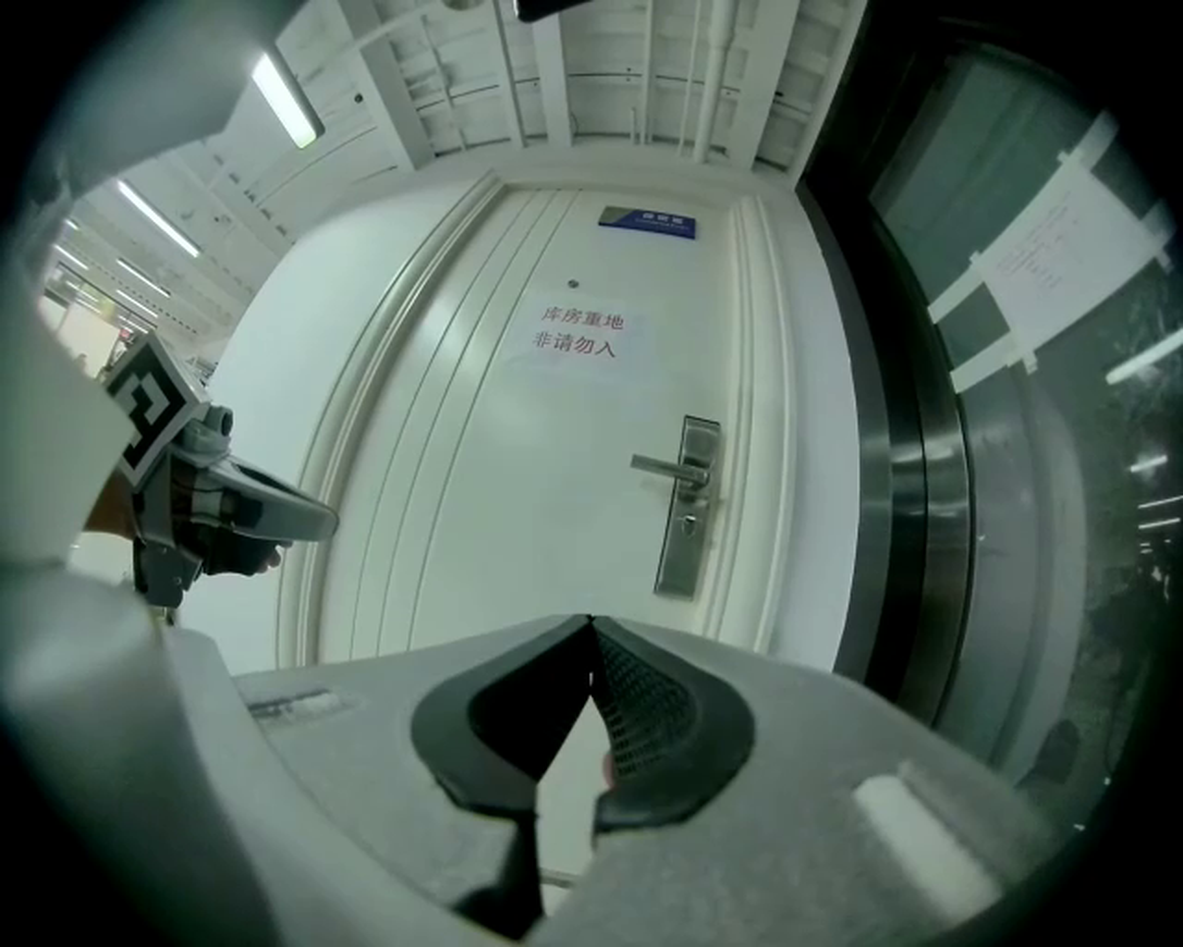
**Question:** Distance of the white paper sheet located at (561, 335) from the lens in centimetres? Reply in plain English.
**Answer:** In this image, the depth of the white paper sheet located at (561, 335) is roughly 57.7 cm.

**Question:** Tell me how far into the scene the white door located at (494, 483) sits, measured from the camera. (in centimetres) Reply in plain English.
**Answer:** Seen from the camera, the white door located at (494, 483) lies at a depth of 51.2 cm.

